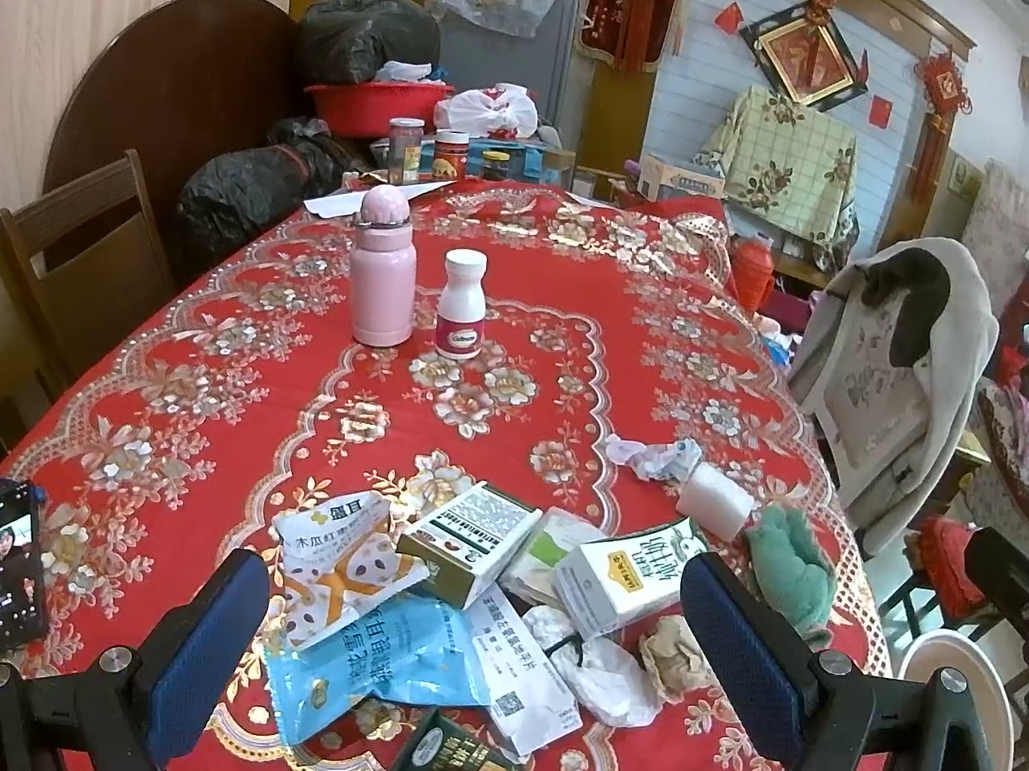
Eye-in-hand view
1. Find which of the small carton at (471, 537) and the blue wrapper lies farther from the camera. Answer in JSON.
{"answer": "small carton"}
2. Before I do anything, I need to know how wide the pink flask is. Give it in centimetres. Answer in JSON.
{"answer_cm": 6.5}
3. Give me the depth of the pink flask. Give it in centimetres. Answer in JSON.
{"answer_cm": 45.2}
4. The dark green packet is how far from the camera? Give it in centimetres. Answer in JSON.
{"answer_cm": 20.3}
